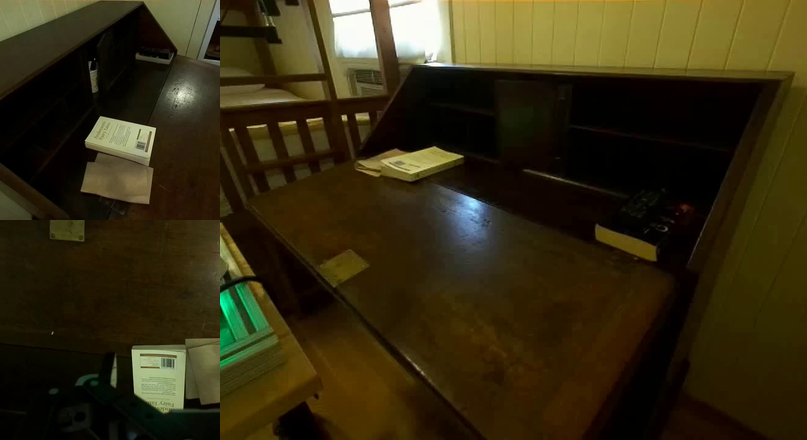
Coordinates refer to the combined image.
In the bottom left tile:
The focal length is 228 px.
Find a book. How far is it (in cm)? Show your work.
Location: (159, 375)
Edges: (133, 378), (184, 378)
Span in the image = 184 - 133 = 51 px
Real span ≈ 12.5 cm
Depth = focal length · real span / span in the image = 228 · 12.5 / 51 = 55.9 cm
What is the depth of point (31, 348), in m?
0.60
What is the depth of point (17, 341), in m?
0.60
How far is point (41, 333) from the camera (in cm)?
58.2
